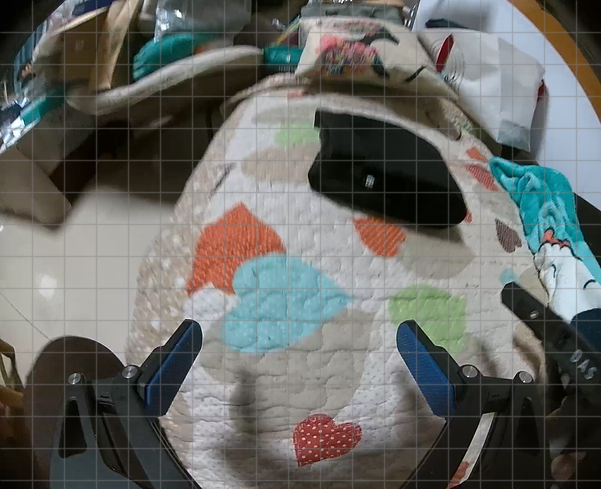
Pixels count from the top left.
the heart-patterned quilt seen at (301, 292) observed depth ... 183 mm
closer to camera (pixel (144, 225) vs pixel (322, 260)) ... pixel (322, 260)
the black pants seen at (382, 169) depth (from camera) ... 209 mm
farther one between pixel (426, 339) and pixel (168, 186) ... pixel (168, 186)
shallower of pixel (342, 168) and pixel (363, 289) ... pixel (363, 289)
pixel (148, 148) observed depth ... 878 mm
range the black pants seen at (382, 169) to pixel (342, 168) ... 41 mm
